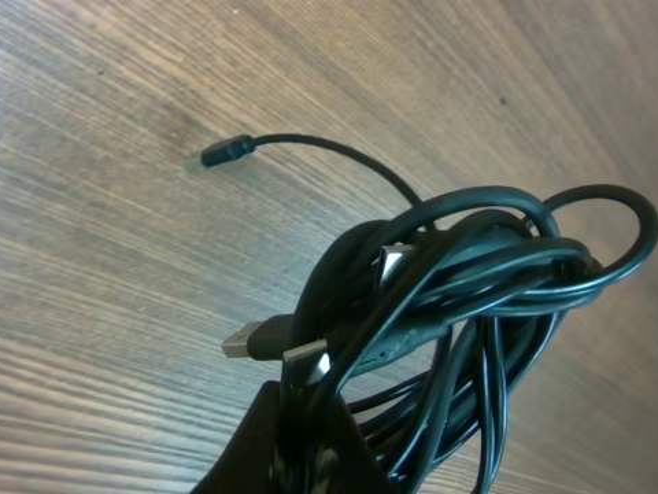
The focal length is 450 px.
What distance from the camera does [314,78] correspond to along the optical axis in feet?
0.722

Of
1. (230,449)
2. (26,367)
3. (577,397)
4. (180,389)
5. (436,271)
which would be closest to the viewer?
(230,449)

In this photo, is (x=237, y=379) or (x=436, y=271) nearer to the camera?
(x=436, y=271)

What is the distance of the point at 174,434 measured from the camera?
0.753 ft

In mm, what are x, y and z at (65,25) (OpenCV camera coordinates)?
(-100, -84, 162)

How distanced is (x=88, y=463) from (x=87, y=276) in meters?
0.096

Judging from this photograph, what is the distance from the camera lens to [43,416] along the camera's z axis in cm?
19.3

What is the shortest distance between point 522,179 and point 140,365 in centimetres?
27.4

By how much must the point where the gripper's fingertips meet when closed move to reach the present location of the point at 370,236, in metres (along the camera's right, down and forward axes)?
(0.017, -0.037, 0.014)

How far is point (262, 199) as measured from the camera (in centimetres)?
22.2

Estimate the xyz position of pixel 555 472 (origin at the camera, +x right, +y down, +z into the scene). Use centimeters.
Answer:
(23.1, 23.0, 46.3)

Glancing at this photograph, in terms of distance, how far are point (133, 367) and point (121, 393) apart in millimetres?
14

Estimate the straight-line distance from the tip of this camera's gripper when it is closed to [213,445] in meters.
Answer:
0.177

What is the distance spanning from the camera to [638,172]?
39.4cm

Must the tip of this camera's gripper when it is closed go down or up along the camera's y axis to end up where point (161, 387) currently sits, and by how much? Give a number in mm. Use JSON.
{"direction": "down", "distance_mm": 37}

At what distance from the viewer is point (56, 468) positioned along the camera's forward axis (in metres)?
0.202

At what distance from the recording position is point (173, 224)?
202 millimetres

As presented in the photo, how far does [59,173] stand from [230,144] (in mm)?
73

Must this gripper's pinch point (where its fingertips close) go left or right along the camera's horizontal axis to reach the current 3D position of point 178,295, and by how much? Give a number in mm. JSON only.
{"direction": "left", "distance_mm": 66}

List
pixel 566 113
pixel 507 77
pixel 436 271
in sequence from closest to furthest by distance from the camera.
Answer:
pixel 436 271, pixel 507 77, pixel 566 113

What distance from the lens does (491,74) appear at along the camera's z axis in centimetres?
27.9

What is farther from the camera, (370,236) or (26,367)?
(26,367)

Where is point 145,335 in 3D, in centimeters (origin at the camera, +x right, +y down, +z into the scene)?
(-8.8, 4.3, 20.8)

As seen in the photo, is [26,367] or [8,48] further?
[26,367]

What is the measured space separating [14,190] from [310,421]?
0.517 feet

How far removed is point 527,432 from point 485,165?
0.263 metres

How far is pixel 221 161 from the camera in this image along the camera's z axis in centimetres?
20.4
